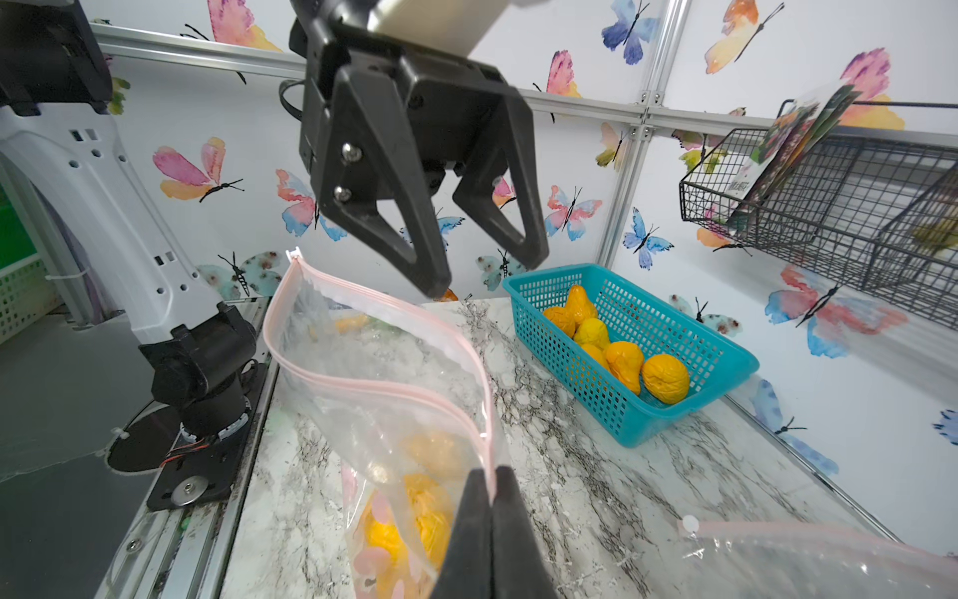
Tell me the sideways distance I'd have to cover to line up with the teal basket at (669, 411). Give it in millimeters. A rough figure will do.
Right 213 mm

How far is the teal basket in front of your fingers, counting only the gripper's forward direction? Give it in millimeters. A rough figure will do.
228 mm

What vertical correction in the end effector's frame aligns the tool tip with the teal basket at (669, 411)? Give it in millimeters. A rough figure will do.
Down 192 mm

